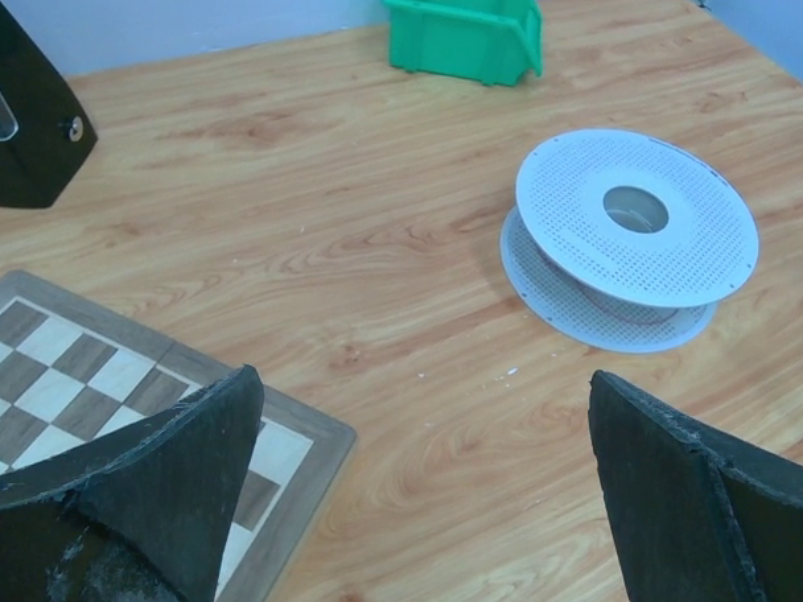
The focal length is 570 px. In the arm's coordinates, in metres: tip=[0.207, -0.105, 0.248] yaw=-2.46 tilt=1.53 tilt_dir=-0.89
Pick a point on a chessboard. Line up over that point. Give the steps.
Chessboard: pixel (38, 372)
Spot straight below the gripper: (393, 584)
Offset right in the image ≈ -0.238 m
Offset up in the image ≈ 0.115 m
Image right, in the arm's axes = (cos(yaw), sin(yaw)) = (cos(-2.46), sin(-2.46)) = (-0.777, -0.630)
Image up, in the arm's axes = (-sin(yaw), cos(yaw)) = (0.630, -0.777)
Move = offset right × image right + offset up × image up = -0.238 × (-0.777, -0.630) + 0.115 × (0.630, -0.777) = (0.257, 0.061) m
New position = tip + move = (0.207, -0.105) + (0.257, 0.061) = (0.464, -0.044) m
Length of the move = √(0.257² + 0.061²) = 0.264 m
Lined up already (within 0.02 m)? 0.264 ≥ 0.02, so no
